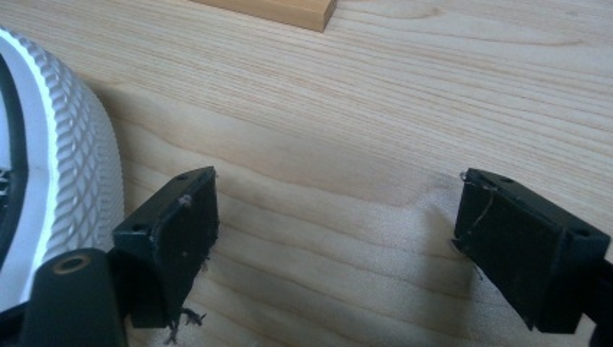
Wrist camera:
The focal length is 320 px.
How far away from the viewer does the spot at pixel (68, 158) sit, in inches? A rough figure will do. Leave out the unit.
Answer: 3
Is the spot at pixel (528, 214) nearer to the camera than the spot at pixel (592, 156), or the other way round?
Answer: spot at pixel (528, 214)
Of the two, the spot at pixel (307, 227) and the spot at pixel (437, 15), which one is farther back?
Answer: spot at pixel (437, 15)
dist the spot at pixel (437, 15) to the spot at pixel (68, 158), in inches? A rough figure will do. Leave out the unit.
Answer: 6
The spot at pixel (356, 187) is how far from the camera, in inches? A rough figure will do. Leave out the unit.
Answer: 4
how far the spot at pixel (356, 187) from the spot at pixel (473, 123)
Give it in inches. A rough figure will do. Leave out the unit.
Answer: 2
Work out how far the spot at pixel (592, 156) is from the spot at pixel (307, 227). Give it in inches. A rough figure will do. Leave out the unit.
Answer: 4
